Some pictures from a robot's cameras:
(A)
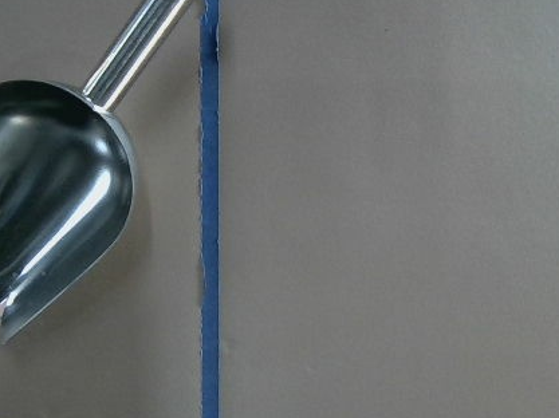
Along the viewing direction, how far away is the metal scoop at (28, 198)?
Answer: 308 millimeters
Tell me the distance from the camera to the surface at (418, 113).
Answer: 343 millimeters
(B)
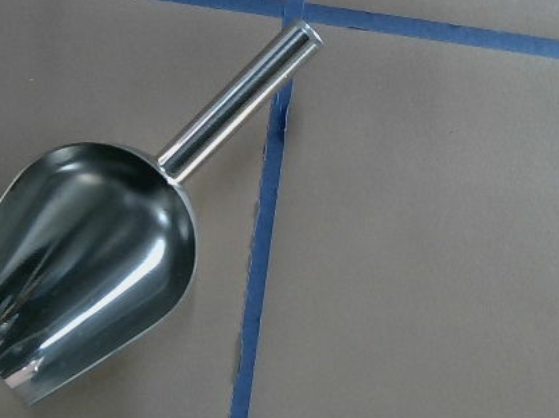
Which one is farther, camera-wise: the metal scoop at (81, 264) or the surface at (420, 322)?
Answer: the surface at (420, 322)
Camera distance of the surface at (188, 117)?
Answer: 332 millimeters
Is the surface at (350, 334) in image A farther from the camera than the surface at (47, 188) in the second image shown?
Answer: yep
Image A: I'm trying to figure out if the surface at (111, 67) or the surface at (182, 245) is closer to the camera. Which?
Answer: the surface at (111, 67)
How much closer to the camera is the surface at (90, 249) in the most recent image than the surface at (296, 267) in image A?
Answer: 48 millimeters
